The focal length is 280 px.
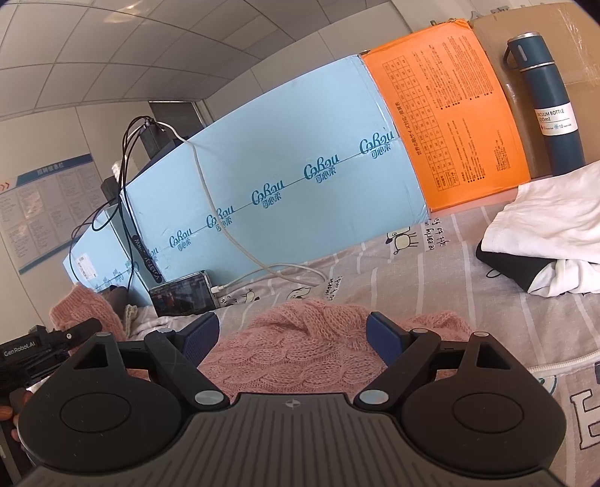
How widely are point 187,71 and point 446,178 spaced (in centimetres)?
357.7

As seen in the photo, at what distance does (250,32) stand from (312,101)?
330.1cm

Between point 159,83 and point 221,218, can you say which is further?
point 159,83

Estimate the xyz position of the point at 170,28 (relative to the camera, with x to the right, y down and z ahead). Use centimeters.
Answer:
(-110.7, -204.3, 179.6)

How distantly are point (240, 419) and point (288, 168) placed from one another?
373mm

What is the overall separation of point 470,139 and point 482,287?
0.278m

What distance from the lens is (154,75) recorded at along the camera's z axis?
2505 millimetres

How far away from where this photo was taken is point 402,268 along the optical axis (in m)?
0.257

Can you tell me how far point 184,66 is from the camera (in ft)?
8.808

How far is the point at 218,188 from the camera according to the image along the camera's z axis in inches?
16.36

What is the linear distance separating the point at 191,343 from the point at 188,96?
4479mm

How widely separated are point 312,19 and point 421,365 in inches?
159.54

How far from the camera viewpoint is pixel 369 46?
117.88 inches

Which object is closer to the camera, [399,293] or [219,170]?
[399,293]

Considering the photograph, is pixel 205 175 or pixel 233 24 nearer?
pixel 205 175

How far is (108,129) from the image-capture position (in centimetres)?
239.4

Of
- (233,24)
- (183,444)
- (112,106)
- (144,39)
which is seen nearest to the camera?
(183,444)

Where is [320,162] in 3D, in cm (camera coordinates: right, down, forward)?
(4.2, -12.3, 38.1)

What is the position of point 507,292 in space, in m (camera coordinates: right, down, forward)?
(0.173, 0.034, 0.171)

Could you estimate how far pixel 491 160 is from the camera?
33.8cm

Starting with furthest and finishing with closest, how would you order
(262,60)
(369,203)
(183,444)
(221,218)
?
(262,60), (221,218), (369,203), (183,444)

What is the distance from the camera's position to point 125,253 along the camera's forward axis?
0.516m

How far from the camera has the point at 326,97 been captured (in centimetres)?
34.7
